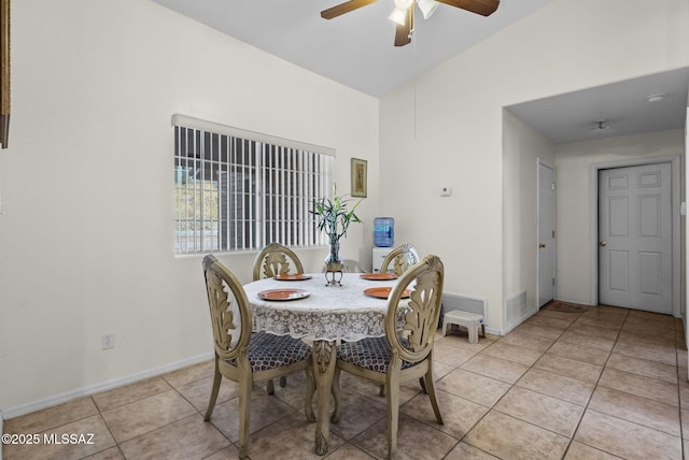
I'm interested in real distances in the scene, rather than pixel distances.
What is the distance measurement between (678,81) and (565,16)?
3.53ft

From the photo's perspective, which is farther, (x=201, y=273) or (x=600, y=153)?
(x=600, y=153)

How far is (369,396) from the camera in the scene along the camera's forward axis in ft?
7.78

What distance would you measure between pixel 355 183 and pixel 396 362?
9.36 ft

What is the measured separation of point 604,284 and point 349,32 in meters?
4.70

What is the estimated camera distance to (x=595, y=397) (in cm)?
237

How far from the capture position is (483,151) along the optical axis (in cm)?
371

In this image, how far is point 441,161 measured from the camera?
4055 mm

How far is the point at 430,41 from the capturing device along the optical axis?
3.60 metres

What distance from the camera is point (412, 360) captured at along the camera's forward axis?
181cm

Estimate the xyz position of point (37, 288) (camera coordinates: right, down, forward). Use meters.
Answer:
(-1.93, 0.37, 2.22)

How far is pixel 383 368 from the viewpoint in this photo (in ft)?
5.87

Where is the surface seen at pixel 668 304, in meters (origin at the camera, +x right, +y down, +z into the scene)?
(4.00, 0.93, 4.38)

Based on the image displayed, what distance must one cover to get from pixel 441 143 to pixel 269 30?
215cm

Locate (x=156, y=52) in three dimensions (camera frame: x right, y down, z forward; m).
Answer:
(-1.42, -1.35, 2.68)

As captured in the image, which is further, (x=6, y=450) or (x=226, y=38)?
(x=226, y=38)

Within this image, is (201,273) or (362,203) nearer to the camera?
(201,273)

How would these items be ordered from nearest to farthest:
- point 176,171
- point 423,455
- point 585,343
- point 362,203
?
point 423,455 < point 176,171 < point 585,343 < point 362,203

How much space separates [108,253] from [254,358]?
1443mm

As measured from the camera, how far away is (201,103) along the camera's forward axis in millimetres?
2938

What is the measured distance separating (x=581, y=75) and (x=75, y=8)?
396 cm

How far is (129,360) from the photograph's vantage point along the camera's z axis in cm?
259

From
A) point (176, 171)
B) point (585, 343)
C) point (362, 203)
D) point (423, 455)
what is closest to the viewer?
point (423, 455)
